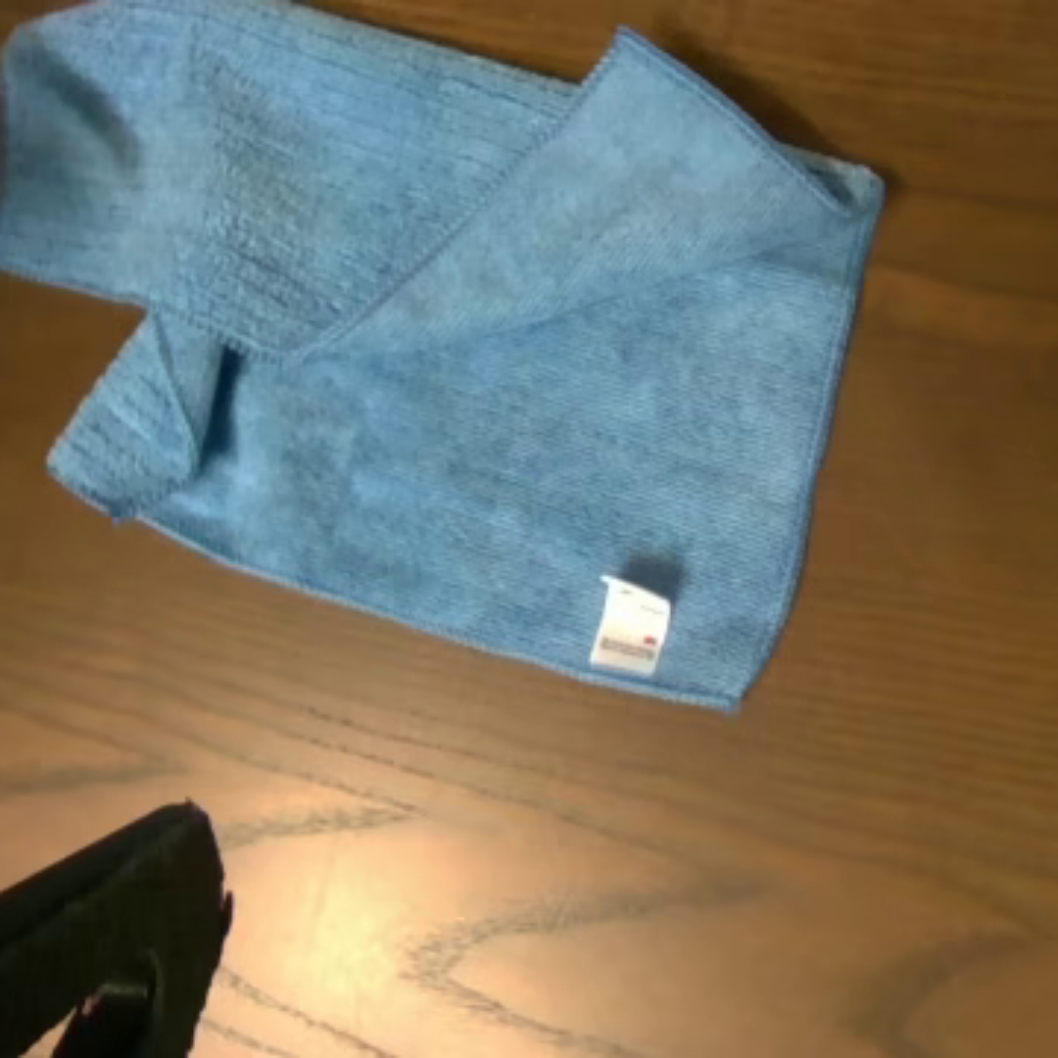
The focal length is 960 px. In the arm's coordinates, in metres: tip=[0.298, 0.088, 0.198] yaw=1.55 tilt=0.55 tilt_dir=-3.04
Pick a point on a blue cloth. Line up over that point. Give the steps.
Blue cloth: at (462, 395)
Going straight down, the gripper lands at: (717, 712)
Error right in the image ~ -0.083 m
Error up in the image ~ 0.101 m
Image right, in the arm's axes = (cos(yaw), sin(yaw)) = (cos(1.55), sin(1.55)) = (0.021, 1.000)
Image up, in the arm's axes = (-sin(yaw), cos(yaw)) = (-1.000, 0.021)
Move = error right * image right + error up * image up = -0.083 * (0.021, 1.000) + 0.101 * (-1.000, 0.021) = (-0.103, -0.081) m
Target = tip + move = (0.298, 0.088) + (-0.103, -0.081) = (0.195, 0.007) m
Distance to move = sqrt((-0.103)**2 + (-0.081)**2) = 0.131 m
Lined up before the move (within 0.02 m)? 0.131 >= 0.02, so no
